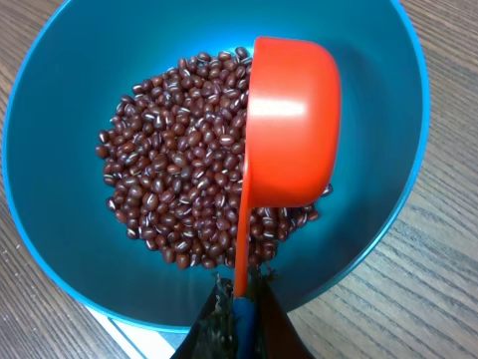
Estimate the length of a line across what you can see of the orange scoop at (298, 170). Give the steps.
True size ~ 2.9 cm
Edges: (244, 166), (331, 173)
Size in pixels = sqrt((331 - 244)**2 + (173 - 166)**2) = 87 px
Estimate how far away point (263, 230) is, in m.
0.158
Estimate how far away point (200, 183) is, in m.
0.158
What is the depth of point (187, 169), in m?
0.162
